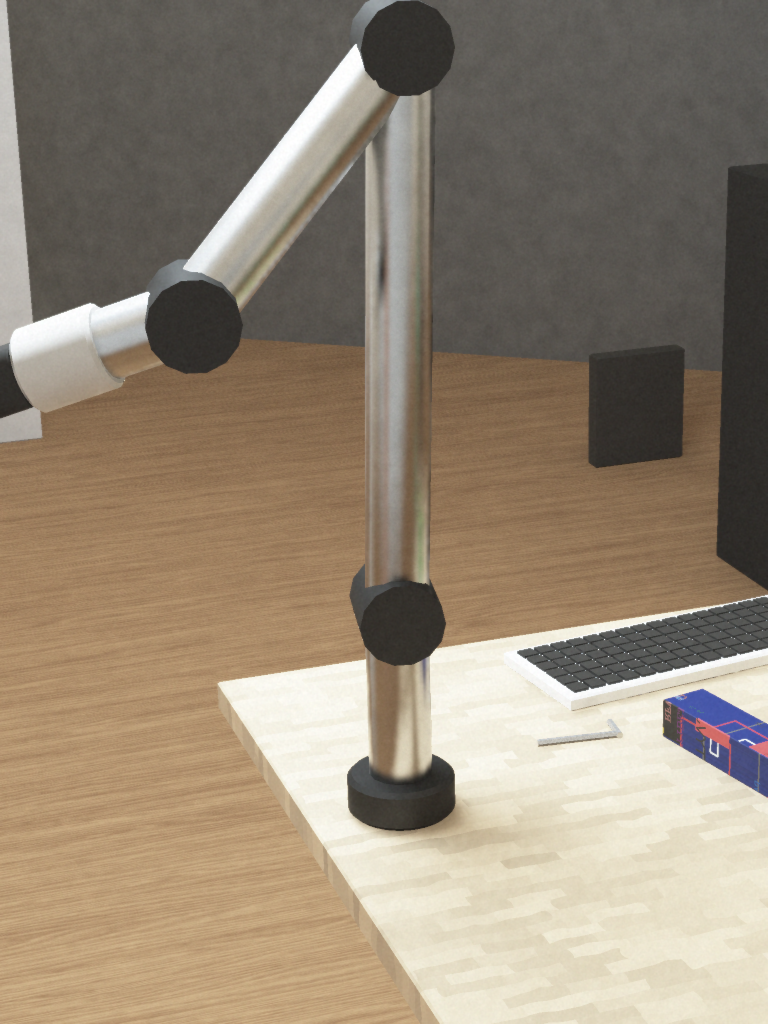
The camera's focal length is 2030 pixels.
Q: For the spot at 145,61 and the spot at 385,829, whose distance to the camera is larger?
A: the spot at 145,61
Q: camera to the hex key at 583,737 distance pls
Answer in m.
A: 1.85 meters
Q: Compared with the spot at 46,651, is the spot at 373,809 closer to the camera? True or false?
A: true
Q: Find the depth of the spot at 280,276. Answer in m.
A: 5.97 meters
